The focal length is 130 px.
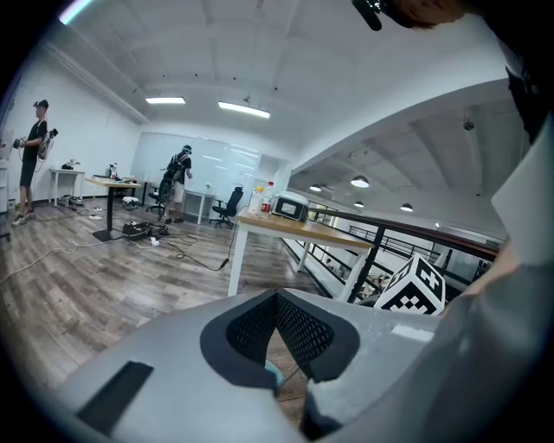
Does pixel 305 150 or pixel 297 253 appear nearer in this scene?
pixel 297 253

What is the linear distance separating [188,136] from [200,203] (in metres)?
2.236

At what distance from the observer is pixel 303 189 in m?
6.716

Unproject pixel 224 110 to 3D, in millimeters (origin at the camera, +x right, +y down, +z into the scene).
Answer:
(-1665, -3601, 3257)

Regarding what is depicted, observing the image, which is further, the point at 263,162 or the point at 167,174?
the point at 263,162

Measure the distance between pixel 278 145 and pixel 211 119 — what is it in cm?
233.5

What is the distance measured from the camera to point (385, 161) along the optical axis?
3625 mm

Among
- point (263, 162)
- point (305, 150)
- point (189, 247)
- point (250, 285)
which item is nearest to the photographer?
point (250, 285)

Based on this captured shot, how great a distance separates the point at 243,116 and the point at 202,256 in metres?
4.279

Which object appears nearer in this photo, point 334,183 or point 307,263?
point 307,263

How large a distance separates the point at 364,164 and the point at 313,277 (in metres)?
5.219

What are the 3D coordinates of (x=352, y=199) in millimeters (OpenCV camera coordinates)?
(4389, -1350, 6900)

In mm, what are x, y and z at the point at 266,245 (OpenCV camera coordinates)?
(-228, 486, 2773)

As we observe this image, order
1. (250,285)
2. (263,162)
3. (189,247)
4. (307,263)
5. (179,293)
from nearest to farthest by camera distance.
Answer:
(179,293)
(250,285)
(189,247)
(307,263)
(263,162)

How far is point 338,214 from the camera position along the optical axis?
1.713 m

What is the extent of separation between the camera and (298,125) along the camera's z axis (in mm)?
3760

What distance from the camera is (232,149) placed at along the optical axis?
3625mm

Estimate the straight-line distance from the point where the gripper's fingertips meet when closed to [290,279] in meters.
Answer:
1.677

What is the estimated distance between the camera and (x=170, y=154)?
10.403ft

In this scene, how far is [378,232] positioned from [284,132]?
4.156 metres

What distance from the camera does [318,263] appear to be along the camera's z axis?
6.961 ft

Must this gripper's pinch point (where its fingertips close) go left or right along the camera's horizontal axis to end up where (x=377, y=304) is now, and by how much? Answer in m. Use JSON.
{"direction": "right", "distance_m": 0.124}

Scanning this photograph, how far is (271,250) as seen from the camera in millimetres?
2558

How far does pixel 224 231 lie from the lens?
2.970 metres

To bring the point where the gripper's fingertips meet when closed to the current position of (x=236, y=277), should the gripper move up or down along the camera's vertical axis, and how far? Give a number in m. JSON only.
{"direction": "down", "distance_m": 0.273}

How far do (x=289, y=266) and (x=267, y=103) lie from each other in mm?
4222

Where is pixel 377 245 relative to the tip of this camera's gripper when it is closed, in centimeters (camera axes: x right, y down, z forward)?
(92.8, 15.6, 92.0)
